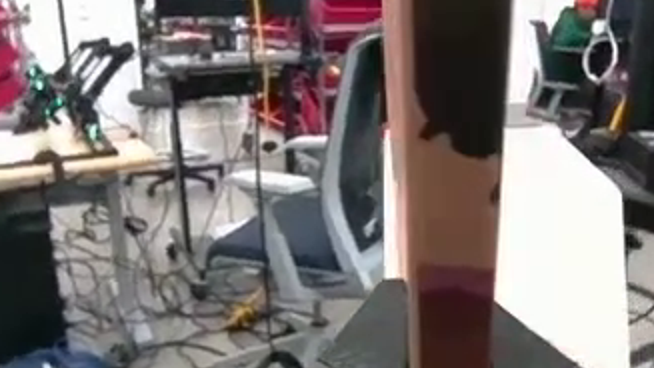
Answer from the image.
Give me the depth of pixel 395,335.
83 millimetres
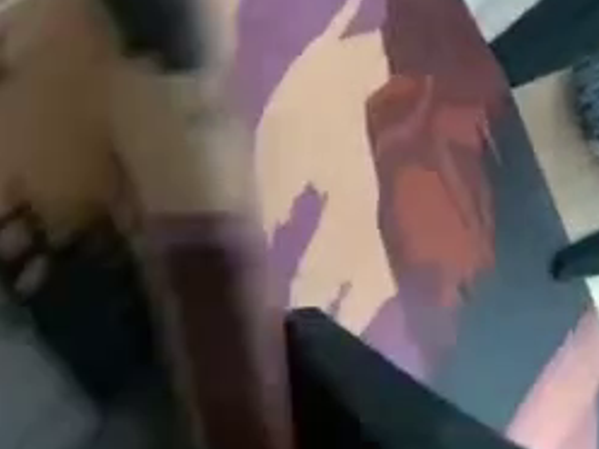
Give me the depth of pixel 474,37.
170 millimetres
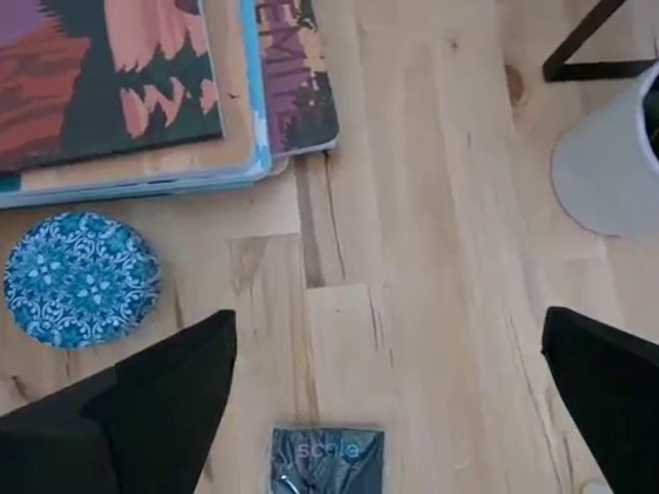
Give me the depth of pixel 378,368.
240 millimetres
